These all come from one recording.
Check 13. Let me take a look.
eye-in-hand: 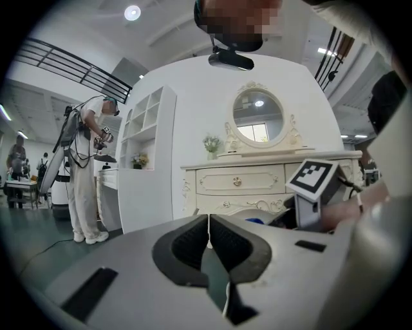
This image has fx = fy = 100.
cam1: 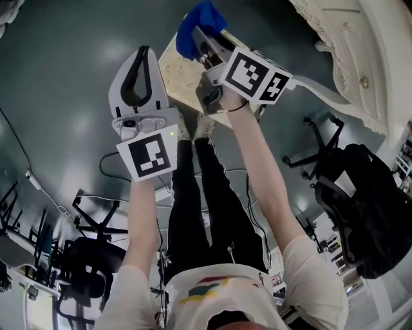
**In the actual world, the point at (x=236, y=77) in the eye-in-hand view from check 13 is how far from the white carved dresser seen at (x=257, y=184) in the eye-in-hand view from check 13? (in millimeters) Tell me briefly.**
About 1214 millimeters, straight-line.

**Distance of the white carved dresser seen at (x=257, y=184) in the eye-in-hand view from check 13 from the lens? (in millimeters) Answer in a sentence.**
It's roughly 365 millimeters from the lens.

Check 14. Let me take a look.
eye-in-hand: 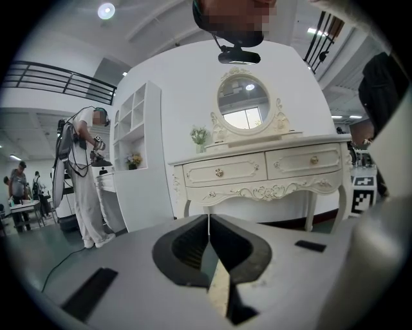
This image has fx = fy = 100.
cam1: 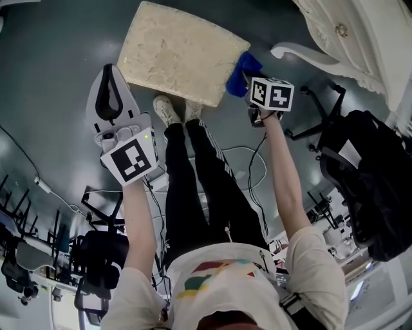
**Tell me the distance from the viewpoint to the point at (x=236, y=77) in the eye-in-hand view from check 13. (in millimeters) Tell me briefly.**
868 millimeters or so.

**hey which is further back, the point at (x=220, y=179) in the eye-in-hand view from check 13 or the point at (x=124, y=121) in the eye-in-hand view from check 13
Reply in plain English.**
Looks like the point at (x=124, y=121) in the eye-in-hand view from check 13.

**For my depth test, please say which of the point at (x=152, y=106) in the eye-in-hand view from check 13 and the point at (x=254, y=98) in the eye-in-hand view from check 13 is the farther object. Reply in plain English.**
Looks like the point at (x=152, y=106) in the eye-in-hand view from check 13.

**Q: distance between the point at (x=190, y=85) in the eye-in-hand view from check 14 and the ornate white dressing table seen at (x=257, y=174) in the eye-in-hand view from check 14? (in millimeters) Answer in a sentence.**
It's about 1201 millimeters.

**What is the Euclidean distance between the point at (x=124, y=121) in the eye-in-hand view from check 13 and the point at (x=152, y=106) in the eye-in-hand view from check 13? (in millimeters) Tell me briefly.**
Roughly 1801 millimeters in a straight line.

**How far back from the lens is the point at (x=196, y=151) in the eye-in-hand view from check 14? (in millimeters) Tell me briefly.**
Looks like 827 millimeters.

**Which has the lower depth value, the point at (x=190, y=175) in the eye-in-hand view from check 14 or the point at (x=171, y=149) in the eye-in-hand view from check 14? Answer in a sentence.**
The point at (x=190, y=175) in the eye-in-hand view from check 14 is closer.

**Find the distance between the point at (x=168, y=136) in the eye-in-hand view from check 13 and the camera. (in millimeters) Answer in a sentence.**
The point at (x=168, y=136) in the eye-in-hand view from check 13 sits about 1097 millimeters away.

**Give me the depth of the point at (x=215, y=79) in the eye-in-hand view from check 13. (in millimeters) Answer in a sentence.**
The point at (x=215, y=79) in the eye-in-hand view from check 13 sits about 981 millimeters away.

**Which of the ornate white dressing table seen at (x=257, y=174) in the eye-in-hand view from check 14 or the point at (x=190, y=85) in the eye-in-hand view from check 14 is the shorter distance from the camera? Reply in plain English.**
The ornate white dressing table seen at (x=257, y=174) in the eye-in-hand view from check 14, by the look of it.

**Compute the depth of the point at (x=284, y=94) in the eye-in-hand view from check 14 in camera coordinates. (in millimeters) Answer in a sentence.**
It's 582 millimeters away.

